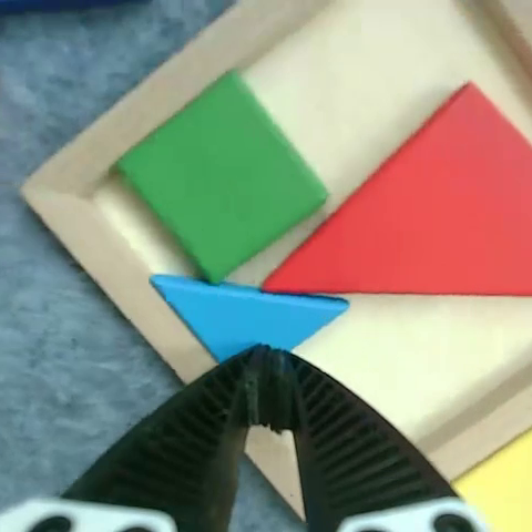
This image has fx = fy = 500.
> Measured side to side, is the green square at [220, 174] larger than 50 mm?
no
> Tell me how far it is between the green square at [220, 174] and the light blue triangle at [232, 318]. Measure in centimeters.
I get 3.5 cm.
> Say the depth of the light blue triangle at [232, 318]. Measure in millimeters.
122 mm.
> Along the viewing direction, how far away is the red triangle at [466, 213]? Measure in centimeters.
Depth: 11.6 cm.
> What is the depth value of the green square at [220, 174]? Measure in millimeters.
About 115 mm from the camera.
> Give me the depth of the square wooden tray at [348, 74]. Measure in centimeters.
Roughly 11.8 cm.
